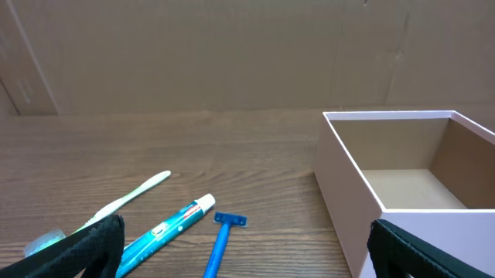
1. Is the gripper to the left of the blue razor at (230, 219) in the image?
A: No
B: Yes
A
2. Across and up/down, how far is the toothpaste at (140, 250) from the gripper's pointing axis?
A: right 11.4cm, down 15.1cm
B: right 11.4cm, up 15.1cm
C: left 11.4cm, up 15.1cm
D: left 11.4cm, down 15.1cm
D
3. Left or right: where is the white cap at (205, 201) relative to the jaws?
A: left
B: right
A
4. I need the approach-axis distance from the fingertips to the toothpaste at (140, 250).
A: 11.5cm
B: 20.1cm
A
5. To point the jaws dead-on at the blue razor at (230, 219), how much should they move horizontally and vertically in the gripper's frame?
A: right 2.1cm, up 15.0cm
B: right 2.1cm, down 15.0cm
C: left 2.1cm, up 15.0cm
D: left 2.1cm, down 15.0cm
D
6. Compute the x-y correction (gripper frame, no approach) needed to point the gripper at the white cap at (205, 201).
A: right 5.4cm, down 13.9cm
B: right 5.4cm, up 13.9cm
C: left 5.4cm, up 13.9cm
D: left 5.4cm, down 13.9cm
D
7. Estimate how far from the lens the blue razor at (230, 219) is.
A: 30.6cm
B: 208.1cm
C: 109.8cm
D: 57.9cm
A
